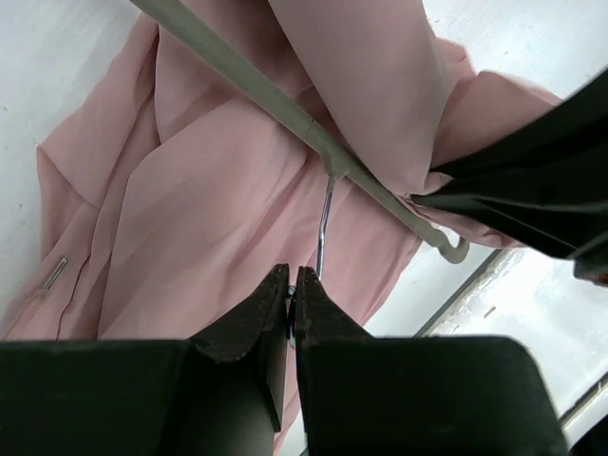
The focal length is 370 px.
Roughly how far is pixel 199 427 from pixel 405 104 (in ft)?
0.48

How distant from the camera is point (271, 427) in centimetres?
8.4

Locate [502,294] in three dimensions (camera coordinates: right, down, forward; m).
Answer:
(0.209, 0.066, 0.395)

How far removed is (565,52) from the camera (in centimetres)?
28.7

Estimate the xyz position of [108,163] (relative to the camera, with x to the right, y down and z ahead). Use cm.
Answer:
(-10.2, -3.6, 19.1)

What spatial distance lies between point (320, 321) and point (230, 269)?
0.409 ft

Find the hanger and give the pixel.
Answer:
[275, 96]

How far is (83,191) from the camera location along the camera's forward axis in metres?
0.19

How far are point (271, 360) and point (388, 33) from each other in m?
0.12

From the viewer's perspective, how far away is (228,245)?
18.9 centimetres

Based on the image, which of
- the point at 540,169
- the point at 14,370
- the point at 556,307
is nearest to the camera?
the point at 14,370

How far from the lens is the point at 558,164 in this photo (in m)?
0.13

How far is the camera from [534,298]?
1.389 feet

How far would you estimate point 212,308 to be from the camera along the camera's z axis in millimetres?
208

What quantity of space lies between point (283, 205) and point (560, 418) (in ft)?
2.37

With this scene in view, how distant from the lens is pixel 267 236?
0.687 feet

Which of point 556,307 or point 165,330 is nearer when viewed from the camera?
point 165,330

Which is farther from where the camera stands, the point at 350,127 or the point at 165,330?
the point at 165,330
